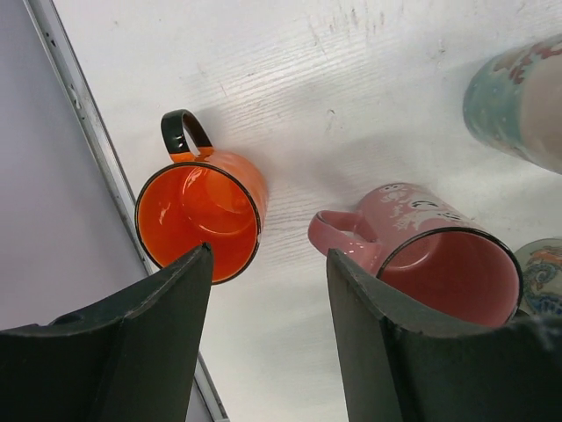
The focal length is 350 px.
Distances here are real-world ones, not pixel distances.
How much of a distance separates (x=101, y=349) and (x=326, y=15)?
0.28 m

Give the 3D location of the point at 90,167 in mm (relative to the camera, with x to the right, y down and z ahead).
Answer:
(-182, -46, 330)

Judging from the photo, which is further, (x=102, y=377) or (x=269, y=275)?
(x=269, y=275)

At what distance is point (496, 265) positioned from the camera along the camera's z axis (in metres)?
0.21

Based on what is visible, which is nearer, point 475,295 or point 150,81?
point 475,295

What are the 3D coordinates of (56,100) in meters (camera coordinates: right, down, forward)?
(-0.199, -0.102, 0.306)

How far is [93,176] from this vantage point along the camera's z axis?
0.33 meters

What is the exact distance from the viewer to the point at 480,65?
269 mm

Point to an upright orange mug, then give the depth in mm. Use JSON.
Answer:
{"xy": [200, 220], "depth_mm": 314}

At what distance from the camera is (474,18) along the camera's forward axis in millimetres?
259

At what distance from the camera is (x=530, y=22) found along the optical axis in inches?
10.14

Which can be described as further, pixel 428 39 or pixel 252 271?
pixel 252 271

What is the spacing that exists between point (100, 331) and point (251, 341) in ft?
1.06

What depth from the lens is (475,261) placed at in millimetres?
243

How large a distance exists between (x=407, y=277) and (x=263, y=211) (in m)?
0.15

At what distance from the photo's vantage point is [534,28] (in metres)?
0.26

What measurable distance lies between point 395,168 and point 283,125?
10.4cm

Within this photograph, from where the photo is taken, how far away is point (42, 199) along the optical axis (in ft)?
0.88
